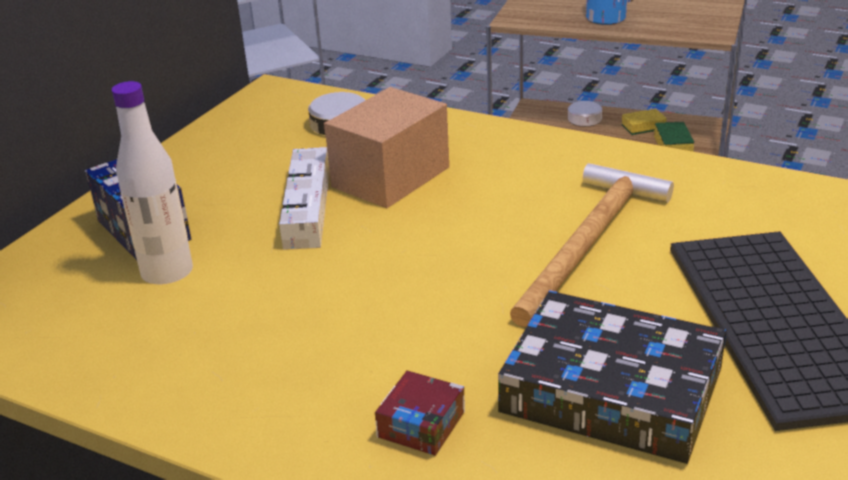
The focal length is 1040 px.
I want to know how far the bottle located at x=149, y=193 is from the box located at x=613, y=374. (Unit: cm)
It's about 53.1 cm.

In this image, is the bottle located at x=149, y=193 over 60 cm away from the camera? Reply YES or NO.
YES.

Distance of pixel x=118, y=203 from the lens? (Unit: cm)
Somewhere near 120.4 cm.

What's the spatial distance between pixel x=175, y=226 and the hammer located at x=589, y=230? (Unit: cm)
They're about 46.9 cm apart.

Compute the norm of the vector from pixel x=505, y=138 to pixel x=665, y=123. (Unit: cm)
About 118.6 cm.

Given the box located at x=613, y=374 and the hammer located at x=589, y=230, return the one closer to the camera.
Going with the box.

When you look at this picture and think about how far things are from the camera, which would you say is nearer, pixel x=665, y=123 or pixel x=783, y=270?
Pixel x=783, y=270, it seems.

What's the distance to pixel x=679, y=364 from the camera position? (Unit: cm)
Roughly 95.2 cm from the viewpoint.

